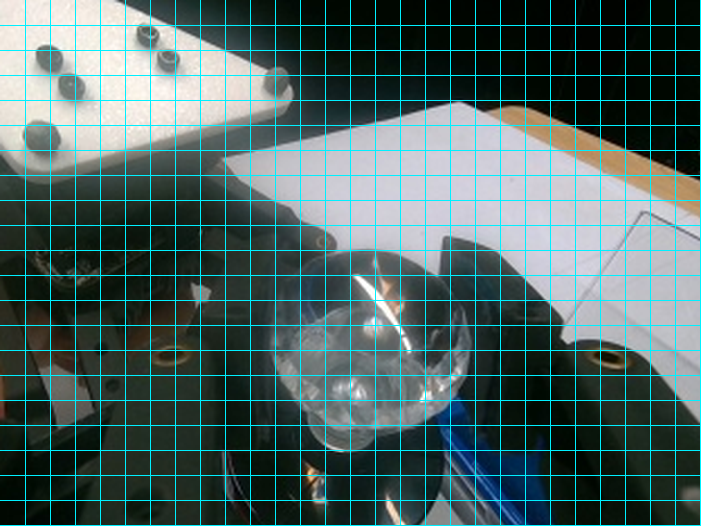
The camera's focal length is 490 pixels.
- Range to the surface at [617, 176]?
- 18.9 inches
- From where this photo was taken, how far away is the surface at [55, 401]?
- 9.7 inches
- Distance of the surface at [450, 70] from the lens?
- 53.2 inches
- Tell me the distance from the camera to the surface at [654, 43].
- 49.6 inches
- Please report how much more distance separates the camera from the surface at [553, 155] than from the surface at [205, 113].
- 15.0 inches
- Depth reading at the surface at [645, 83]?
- 52.0 inches
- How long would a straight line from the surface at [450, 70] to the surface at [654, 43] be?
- 19.5 inches
